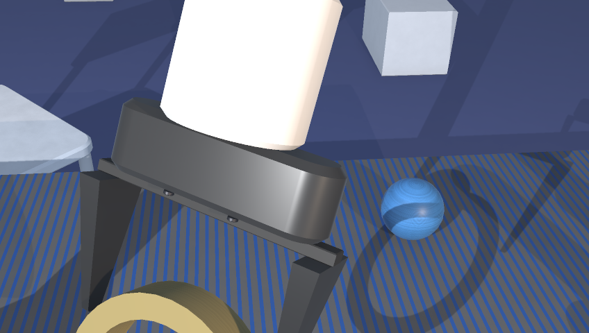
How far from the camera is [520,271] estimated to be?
2.097 feet

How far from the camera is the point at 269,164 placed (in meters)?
0.252

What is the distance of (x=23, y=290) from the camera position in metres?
0.599

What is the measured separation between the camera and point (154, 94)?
2.493 meters

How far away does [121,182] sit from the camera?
300 mm

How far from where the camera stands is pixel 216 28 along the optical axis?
23.8cm

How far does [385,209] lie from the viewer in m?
0.653

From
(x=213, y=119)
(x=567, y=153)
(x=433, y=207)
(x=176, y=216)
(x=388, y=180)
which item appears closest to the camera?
(x=213, y=119)

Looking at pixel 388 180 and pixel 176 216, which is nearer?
pixel 176 216

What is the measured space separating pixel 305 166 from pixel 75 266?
453 millimetres

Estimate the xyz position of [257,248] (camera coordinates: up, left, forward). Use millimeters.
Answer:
(-86, 39, 658)

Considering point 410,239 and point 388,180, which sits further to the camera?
point 388,180

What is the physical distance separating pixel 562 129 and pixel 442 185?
1.801 metres

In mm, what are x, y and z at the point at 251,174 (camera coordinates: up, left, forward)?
(-3, 18, 256)

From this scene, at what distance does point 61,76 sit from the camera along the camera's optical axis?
2.604 m

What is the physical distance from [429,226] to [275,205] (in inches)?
16.46

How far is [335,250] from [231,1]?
0.353 feet
